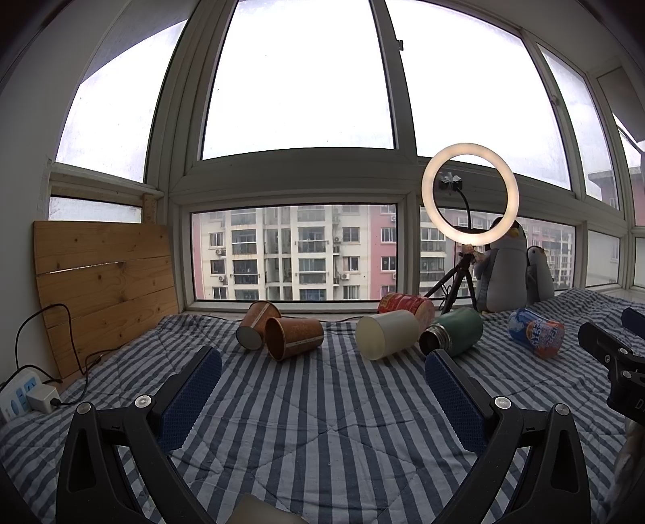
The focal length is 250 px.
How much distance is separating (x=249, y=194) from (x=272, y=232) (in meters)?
0.14

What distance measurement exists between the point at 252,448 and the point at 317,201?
0.61 meters

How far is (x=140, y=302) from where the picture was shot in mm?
494

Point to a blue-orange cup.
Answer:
(535, 333)

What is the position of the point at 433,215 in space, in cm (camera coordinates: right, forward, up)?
(28.4, 58.9, 15.4)

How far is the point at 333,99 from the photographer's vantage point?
24.24 inches

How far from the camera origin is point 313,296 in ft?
2.46

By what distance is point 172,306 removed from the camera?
634mm

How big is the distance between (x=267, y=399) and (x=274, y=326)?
0.15m

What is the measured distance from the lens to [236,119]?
62.9cm

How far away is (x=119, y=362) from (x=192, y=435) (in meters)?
0.25

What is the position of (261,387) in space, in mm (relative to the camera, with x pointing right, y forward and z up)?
(-86, 309, -154)

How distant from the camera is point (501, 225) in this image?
479mm

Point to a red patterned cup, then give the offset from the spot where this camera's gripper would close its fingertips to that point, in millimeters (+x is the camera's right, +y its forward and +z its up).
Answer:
(407,305), offset (161, 326, -24)

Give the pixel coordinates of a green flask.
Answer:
(454,331)

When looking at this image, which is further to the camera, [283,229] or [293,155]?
[283,229]

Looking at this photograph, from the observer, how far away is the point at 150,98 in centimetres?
51.3

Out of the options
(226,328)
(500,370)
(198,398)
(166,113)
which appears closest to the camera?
(198,398)

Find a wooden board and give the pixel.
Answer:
(105, 278)

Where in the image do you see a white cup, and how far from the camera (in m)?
(387, 333), 0.376 m

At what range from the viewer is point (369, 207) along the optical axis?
69.9 cm

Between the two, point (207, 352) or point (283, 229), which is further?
point (283, 229)
